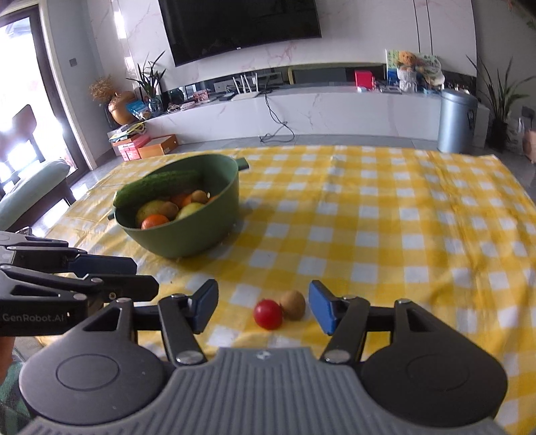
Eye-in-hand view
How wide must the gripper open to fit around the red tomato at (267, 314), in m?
0.031 m

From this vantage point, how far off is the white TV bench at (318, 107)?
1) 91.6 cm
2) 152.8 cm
2

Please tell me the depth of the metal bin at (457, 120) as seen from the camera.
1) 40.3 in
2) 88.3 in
1

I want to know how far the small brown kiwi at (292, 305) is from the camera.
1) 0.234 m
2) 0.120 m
1

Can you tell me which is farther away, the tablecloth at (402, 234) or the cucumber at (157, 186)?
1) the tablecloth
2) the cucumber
2

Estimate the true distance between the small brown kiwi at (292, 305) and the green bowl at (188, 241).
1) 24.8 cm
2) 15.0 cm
2

